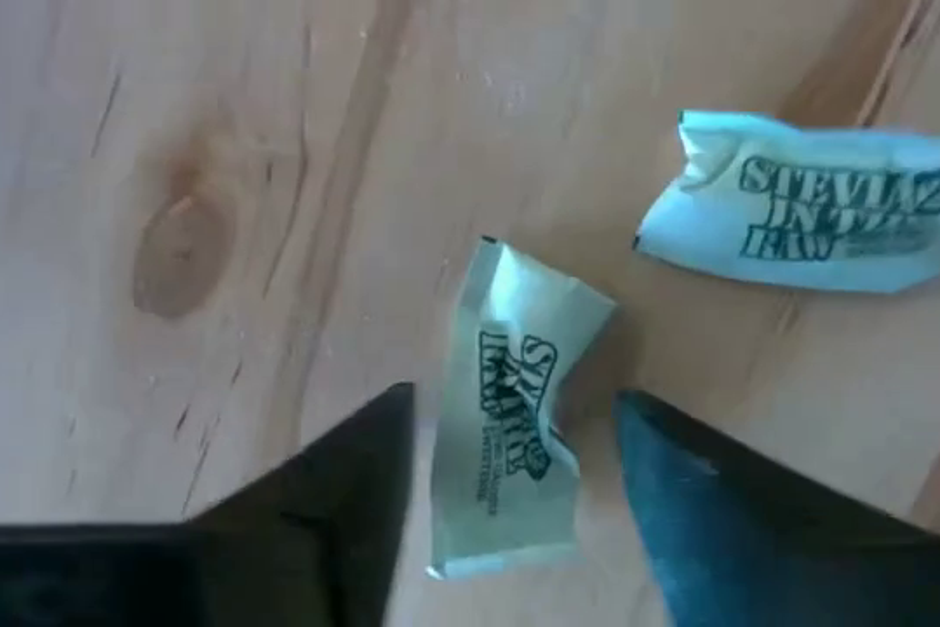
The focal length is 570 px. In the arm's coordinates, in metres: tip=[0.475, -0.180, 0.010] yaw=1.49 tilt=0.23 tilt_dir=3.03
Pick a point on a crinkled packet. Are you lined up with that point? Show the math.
Crinkled packet: pixel (531, 314)
Spot straight below the gripper: (524, 417)
Gap right in the picture ≈ 0.000 m
Gap up in the picture ≈ 0.021 m
Picture right, in the arm's axes = (cos(yaw), sin(yaw)) = (cos(1.49), sin(1.49)) = (0.081, 0.997)
Picture up, in the arm's axes = (-sin(yaw), cos(yaw)) = (-0.997, 0.081)
Move = gap right · picture right + gap up · picture up = 0.000 · (0.081, 0.997) + 0.021 · (-0.997, 0.081) = (-0.021, 0.002) m
Goal = tip + move = (0.475, -0.180) + (-0.021, 0.002) = (0.454, -0.178) m
Length of the move = √((-0.021)² + 0.002²) = 0.021 m
Lined up (within 0.02 m)? 0.021 ≥ 0.02, so no
